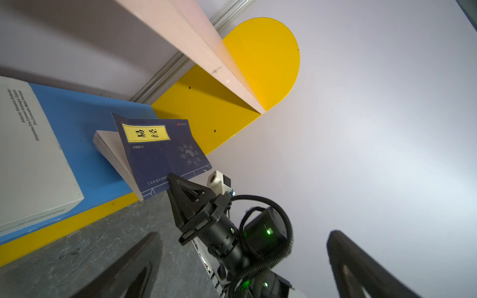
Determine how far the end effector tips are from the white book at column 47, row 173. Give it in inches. 9.0 inches
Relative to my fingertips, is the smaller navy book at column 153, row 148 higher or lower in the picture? higher
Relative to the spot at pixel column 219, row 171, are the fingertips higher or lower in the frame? lower
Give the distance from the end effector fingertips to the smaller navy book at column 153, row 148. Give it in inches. 10.1 inches
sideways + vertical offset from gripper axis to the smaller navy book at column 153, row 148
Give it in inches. left: 6.0 inches, down: 1.8 inches
